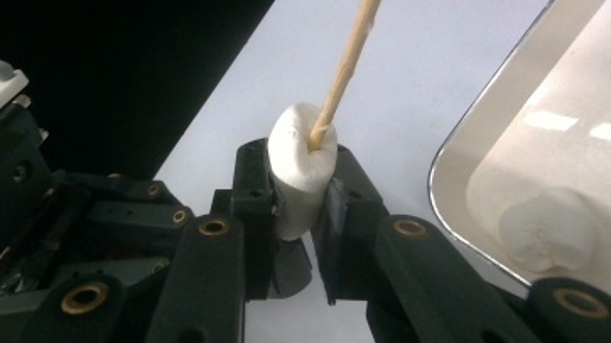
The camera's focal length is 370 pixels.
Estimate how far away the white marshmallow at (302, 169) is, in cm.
9.6
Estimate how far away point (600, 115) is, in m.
0.13
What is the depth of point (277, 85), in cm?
32.4
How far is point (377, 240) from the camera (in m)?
0.07
